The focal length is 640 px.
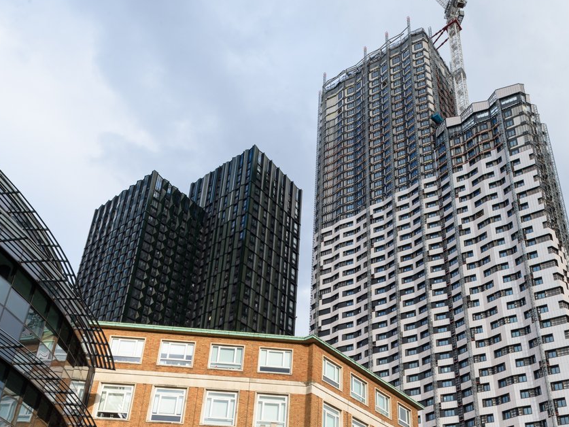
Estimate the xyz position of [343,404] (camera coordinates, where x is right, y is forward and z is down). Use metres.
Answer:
(4.15, 44.43, 13.36)

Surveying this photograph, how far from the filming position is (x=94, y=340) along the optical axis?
4272cm

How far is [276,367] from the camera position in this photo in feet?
145

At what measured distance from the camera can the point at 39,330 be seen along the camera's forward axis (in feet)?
117

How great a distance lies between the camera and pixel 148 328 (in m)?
45.0

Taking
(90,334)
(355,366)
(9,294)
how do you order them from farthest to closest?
(355,366)
(90,334)
(9,294)

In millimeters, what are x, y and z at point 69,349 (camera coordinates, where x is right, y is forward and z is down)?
(-12896, 39274, 8164)

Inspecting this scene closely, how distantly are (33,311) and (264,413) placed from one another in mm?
15913

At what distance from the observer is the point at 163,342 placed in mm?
44869

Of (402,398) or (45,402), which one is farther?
(402,398)

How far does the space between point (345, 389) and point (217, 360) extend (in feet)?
30.9

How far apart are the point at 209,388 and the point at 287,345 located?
6207mm

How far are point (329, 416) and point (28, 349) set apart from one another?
1976 centimetres

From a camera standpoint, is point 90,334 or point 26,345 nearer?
point 26,345

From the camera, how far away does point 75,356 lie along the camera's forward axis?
132 feet

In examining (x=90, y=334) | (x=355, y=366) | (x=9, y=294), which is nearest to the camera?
(x=9, y=294)

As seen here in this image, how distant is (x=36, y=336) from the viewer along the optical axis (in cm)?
3528

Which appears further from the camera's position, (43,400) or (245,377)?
(245,377)

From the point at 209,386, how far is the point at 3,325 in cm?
1480

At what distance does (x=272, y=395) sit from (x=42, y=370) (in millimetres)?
14863

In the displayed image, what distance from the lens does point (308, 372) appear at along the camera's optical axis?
143ft

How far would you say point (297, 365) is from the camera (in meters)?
44.1

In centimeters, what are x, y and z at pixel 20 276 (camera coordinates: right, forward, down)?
(-1398, 3469, 333)
